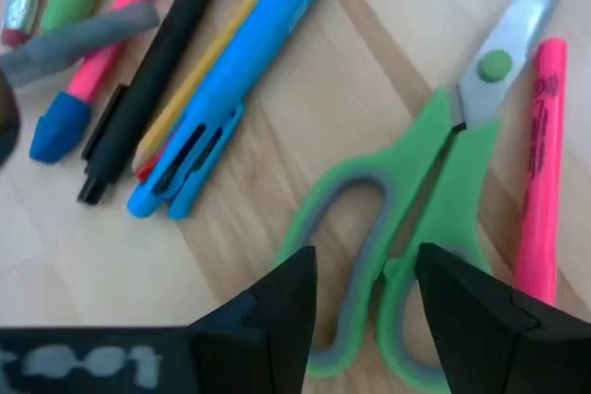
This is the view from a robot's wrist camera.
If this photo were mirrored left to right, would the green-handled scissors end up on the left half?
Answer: Yes
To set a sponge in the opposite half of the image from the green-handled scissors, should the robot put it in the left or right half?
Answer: Left
